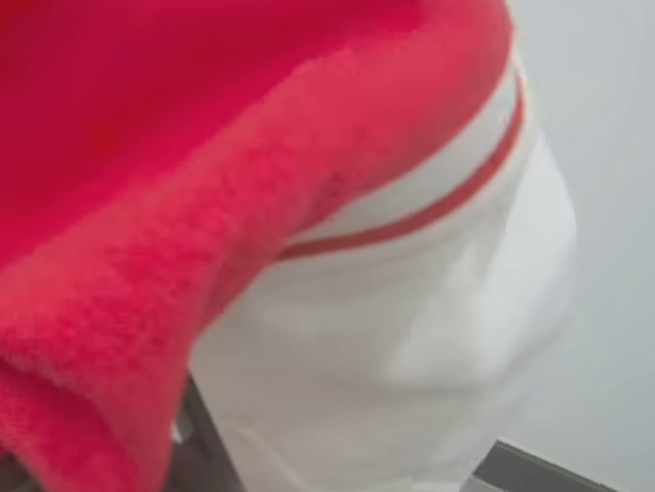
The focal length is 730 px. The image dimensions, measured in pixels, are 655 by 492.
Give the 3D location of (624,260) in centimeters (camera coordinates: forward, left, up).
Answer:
(55.9, -19.6, -1.2)

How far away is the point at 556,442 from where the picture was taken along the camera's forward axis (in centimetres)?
65.1

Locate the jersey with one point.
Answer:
(12, 115)

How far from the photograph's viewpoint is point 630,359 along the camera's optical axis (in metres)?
0.588

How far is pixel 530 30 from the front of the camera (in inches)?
20.63

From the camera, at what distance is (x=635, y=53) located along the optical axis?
1.652 feet

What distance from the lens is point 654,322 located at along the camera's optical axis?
0.568m

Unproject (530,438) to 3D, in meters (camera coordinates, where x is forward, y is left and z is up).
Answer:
(0.659, -0.168, -0.164)

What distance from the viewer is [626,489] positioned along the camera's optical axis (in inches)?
25.09

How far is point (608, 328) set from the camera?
586 mm

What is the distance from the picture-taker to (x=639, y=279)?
56.1 centimetres
